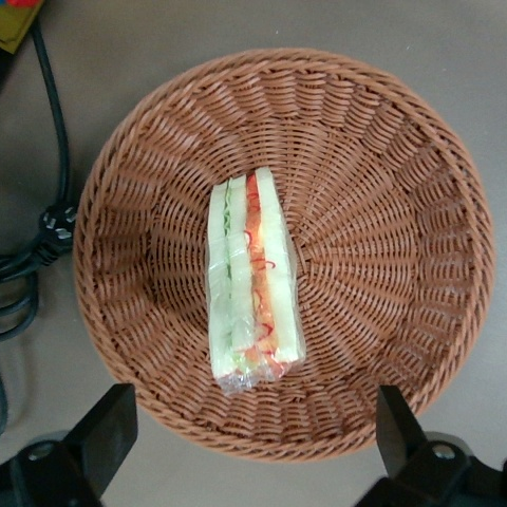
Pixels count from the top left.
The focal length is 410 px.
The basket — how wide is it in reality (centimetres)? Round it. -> It measures about 29 cm.
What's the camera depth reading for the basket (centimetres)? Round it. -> 32 cm, roughly.
